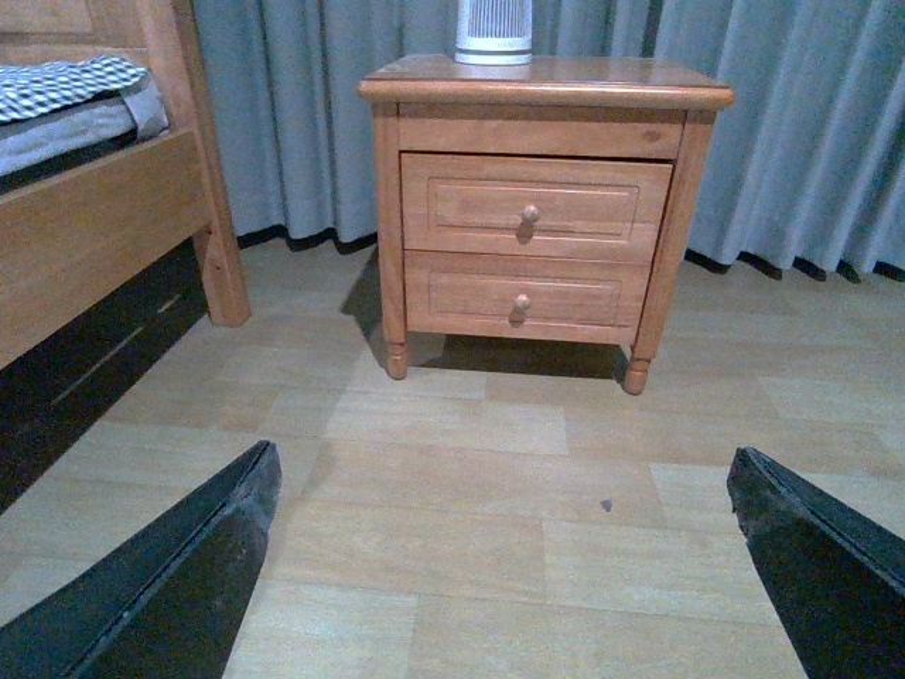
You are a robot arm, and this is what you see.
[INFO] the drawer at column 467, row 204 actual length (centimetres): 34.9
